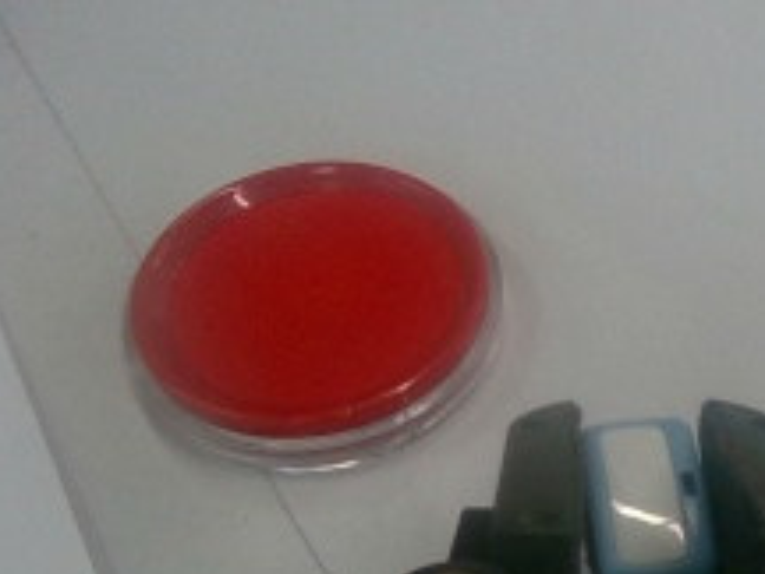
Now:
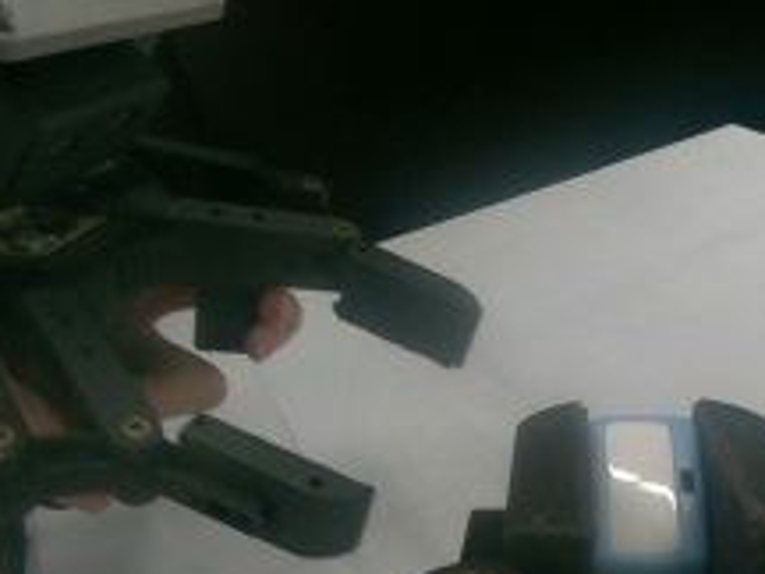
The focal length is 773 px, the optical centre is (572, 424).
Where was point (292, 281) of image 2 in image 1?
out of view
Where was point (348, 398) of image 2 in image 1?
out of view
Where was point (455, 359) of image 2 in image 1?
out of view
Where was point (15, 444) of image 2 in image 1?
moved
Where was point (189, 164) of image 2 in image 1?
moved
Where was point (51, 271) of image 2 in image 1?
out of view
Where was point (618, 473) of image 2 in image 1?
moved
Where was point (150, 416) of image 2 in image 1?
out of view
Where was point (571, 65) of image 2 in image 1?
out of view
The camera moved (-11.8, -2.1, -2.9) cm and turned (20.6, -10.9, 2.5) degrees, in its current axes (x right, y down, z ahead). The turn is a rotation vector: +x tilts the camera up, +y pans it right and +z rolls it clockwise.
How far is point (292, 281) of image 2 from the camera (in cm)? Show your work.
In image 1: out of view, so can't triangulate
Depth by eye ≈ 21.5 cm
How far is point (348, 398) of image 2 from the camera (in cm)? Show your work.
In image 1: out of view, so can't triangulate
Depth by eye ≈ 35.3 cm
